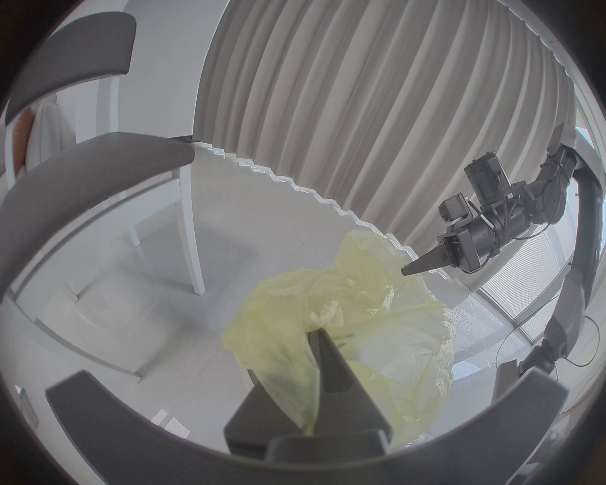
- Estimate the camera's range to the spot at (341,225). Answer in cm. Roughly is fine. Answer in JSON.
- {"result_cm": 115}
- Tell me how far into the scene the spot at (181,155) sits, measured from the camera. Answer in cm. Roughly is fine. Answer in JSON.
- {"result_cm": 20}
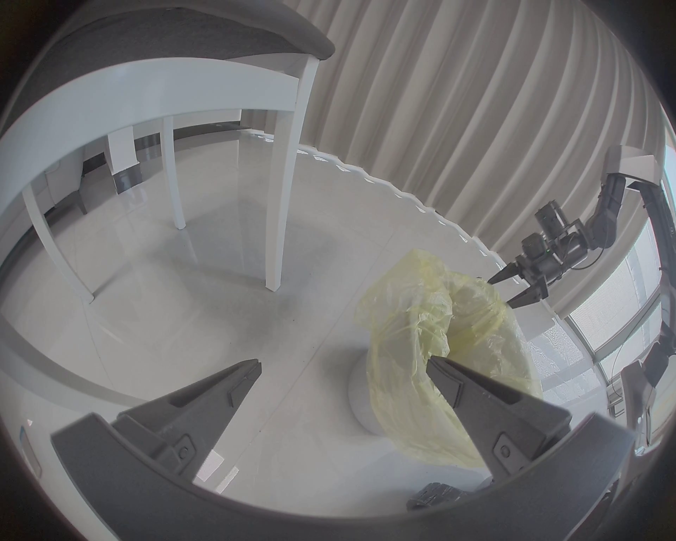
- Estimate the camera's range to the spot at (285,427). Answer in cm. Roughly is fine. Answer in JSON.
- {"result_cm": 25}
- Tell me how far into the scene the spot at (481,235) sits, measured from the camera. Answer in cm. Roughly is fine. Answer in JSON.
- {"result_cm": 109}
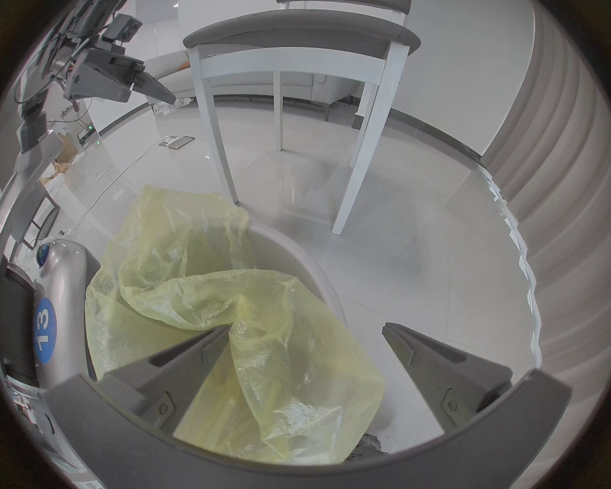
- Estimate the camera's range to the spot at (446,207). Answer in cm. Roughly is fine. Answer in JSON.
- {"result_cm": 59}
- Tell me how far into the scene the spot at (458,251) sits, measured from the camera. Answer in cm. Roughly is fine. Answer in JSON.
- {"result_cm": 47}
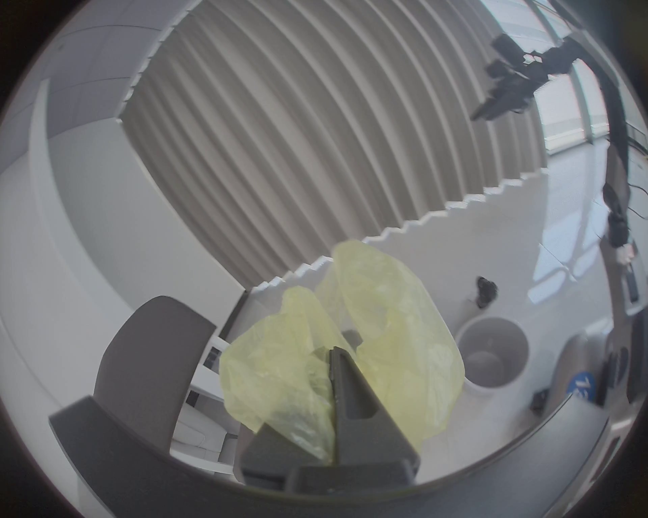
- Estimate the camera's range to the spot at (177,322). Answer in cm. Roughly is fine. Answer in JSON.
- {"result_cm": 34}
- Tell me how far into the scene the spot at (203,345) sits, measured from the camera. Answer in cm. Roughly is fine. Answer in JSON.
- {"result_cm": 37}
